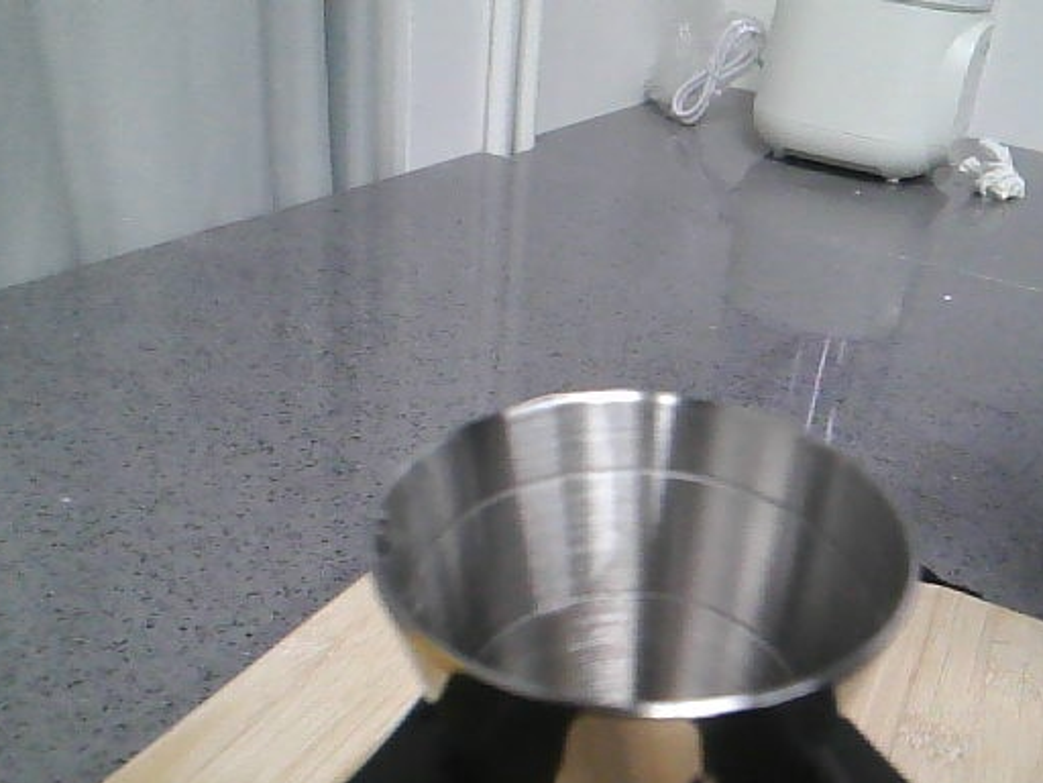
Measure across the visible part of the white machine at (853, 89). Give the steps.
Real size: about 21.5 cm
Edges: (758, 89), (974, 89)
Size in pixels = 974 - 758 = 216 px
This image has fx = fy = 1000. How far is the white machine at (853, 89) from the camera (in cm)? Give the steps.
Distance from the camera = focal length * real size / size in pixels = 1000 * 21.5 / 216 = 99.5 cm
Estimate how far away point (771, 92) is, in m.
1.033
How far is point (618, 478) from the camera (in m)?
0.109
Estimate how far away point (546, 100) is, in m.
1.002
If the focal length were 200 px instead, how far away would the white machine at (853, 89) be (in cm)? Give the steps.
Distance from the camera = focal length * real size / size in pixels = 200 * 21.5 / 216 = 19.9 cm
